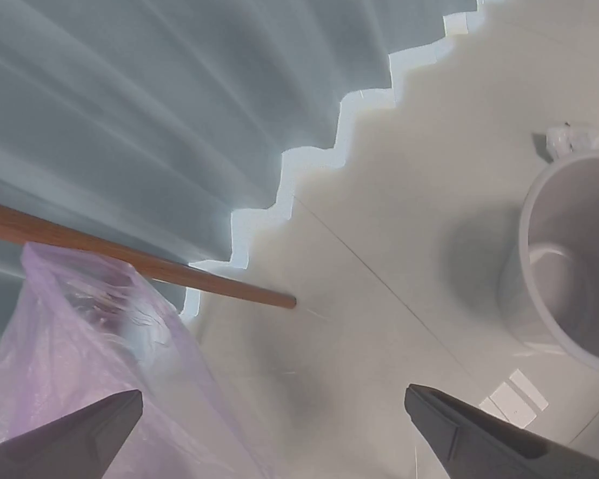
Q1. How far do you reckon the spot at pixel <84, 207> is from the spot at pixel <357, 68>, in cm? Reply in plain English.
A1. The estimated distance from the spot at pixel <357, 68> to the spot at pixel <84, 207> is 64.6 centimeters.

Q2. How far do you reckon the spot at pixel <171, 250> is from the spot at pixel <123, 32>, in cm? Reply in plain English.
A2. The estimated distance from the spot at pixel <123, 32> to the spot at pixel <171, 250> is 43.3 centimeters.

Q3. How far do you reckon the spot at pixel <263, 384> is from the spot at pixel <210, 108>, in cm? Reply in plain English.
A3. The estimated distance from the spot at pixel <210, 108> to the spot at pixel <263, 384> is 55.1 centimeters.

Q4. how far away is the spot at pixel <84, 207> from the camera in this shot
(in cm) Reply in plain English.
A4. The range from the camera to the spot at pixel <84, 207> is 40.0 centimeters.

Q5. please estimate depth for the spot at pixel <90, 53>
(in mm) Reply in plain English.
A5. From the viewpoint of this photo, the spot at pixel <90, 53> is 257 millimeters away.

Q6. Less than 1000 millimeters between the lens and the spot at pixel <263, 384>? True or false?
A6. True

